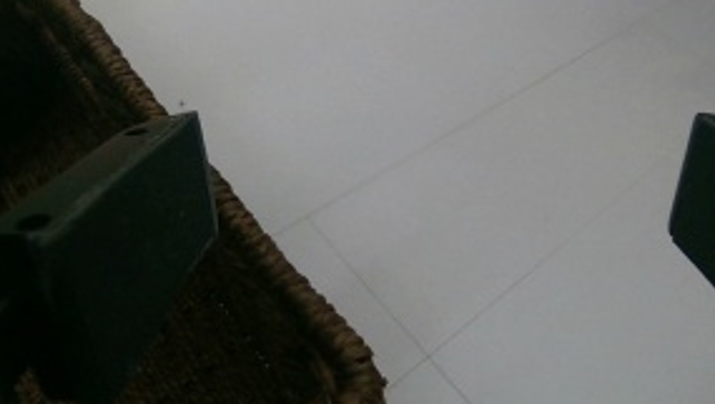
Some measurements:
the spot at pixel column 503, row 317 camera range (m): 0.247
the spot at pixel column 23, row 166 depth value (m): 0.286
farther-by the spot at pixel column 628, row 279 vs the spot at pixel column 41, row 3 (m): 0.064
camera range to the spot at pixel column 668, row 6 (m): 0.413
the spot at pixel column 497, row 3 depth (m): 0.402
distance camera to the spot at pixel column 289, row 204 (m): 0.282
